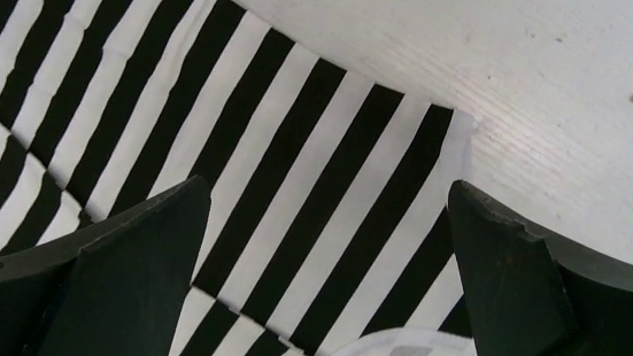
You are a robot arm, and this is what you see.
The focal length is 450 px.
### I need the approach-axis distance from the fingertips to the striped cloth near (130, 82).
143 millimeters.

### How far must I translate sideways so my jaws align with the striped cloth near (130, 82)?
Left: 144 millimeters.

